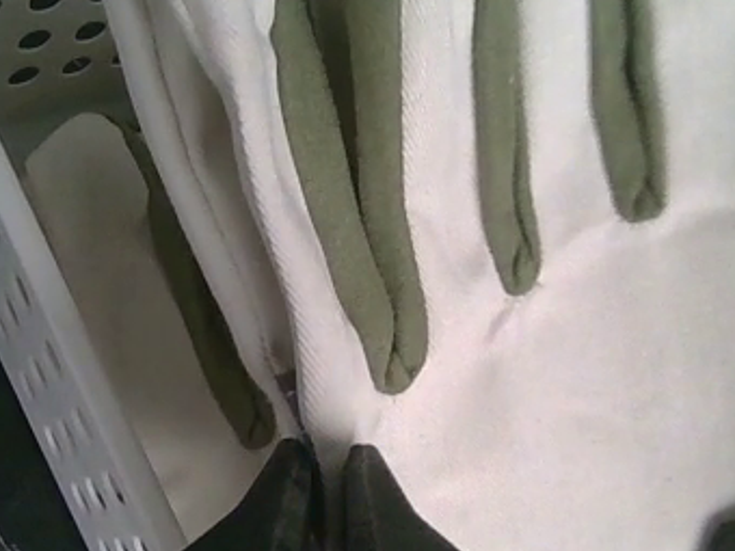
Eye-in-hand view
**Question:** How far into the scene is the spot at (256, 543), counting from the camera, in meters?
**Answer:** That's 0.093 meters.

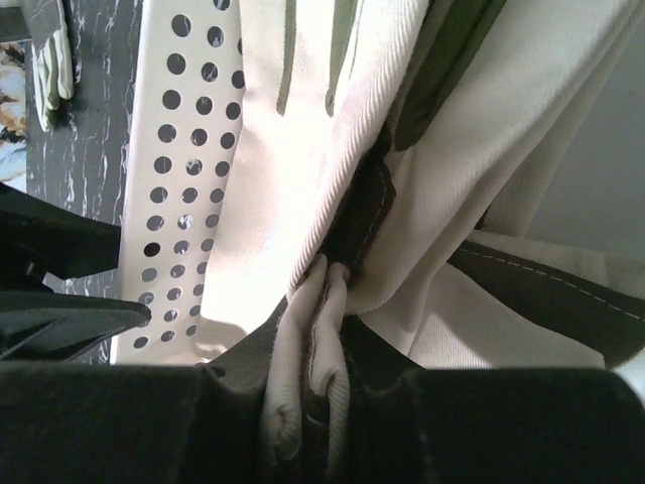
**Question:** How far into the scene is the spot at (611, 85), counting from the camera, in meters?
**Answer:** That's 0.117 meters.

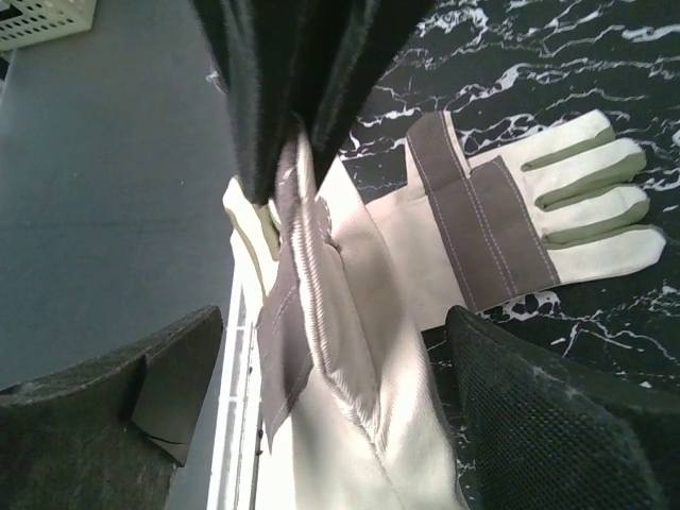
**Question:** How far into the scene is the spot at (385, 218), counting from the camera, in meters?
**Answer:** That's 0.387 meters.

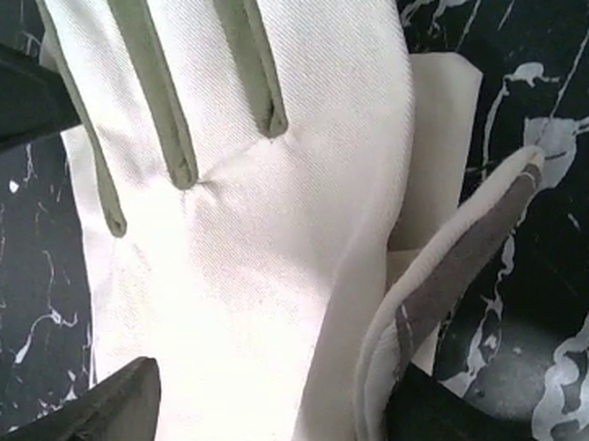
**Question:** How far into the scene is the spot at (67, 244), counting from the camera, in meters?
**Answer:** That's 0.255 meters.

